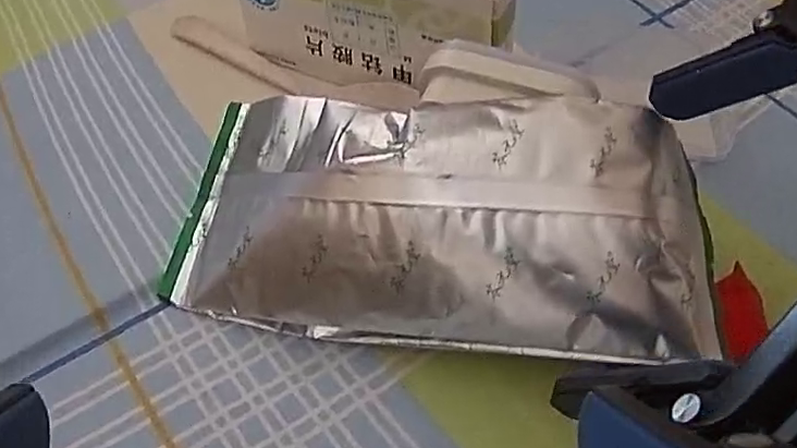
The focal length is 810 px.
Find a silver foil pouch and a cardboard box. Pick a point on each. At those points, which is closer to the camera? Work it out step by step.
Silver foil pouch: at (539, 227), depth ≈ 23.9 cm
Cardboard box: at (333, 1), depth ≈ 32.5 cm
Comparison: 23.9 < 32.5
Answer: silver foil pouch
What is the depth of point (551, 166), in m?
0.242
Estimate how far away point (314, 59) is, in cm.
35.8
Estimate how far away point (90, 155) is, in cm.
34.9
